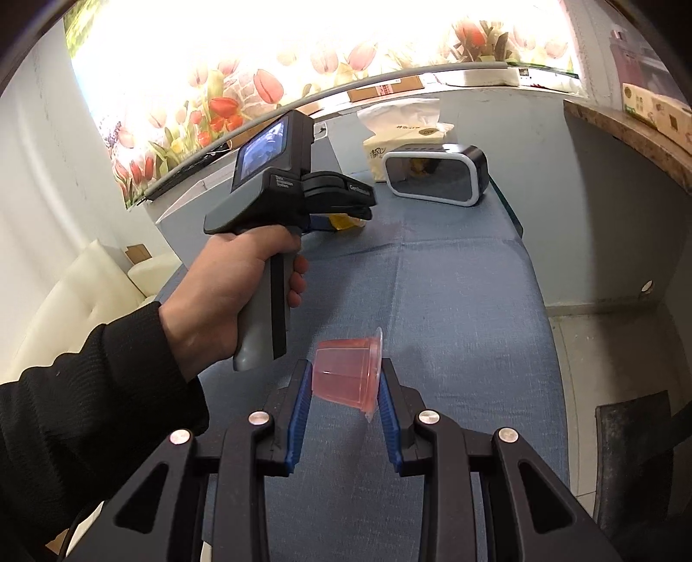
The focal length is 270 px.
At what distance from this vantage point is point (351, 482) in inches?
5.26

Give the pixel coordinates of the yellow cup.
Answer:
(344, 221)

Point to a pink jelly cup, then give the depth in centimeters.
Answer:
(346,372), 11.9 centimeters

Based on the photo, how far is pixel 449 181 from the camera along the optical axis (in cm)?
28.0

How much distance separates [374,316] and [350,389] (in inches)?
4.42

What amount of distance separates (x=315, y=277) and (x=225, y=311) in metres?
0.136

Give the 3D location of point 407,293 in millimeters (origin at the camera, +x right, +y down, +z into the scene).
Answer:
(57, -4, 226)

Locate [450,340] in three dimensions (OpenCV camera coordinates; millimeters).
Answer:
(79, 31, 180)

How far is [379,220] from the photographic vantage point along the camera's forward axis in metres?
0.325

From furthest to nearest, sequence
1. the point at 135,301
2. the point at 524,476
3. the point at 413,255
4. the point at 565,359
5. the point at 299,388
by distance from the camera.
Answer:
the point at 135,301
the point at 565,359
the point at 413,255
the point at 299,388
the point at 524,476

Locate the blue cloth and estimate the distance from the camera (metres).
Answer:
(454, 281), 0.216 metres

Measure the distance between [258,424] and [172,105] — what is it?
2.692 feet

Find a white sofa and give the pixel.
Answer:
[87, 294]

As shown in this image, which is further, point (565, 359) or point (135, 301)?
point (135, 301)

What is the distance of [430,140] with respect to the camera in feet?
1.021

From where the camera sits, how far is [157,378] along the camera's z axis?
134 millimetres

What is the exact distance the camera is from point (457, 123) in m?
0.435

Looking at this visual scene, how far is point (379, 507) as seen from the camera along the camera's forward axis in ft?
0.385

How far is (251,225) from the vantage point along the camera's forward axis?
0.171 metres

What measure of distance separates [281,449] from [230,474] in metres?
0.019

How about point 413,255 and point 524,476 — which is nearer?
point 524,476
